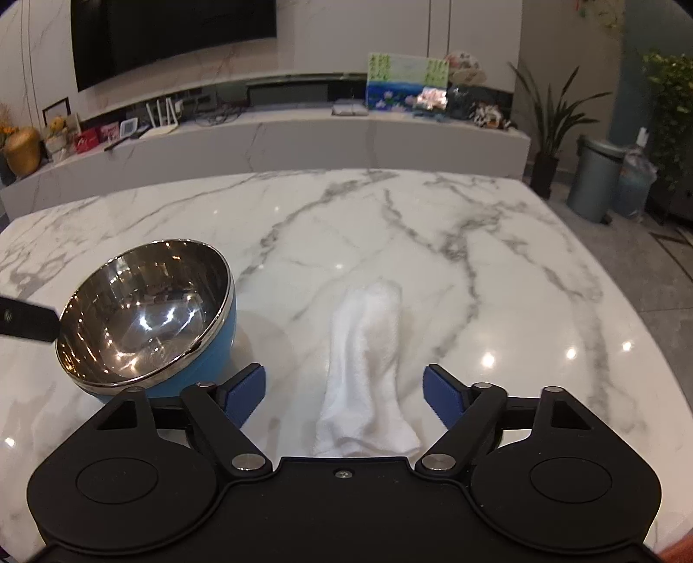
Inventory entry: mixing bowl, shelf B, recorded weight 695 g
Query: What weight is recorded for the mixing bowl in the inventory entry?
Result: The recorded weight of the mixing bowl is 695 g.
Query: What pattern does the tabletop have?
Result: The tabletop has grey, marble-like veins running across a white surface.
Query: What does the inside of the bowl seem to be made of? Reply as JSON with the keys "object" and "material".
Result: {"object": "bowl", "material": "shiny metal"}
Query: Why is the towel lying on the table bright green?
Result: It isn't green; it's white.
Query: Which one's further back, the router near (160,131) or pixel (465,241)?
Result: The router near (160,131) is the farther one.
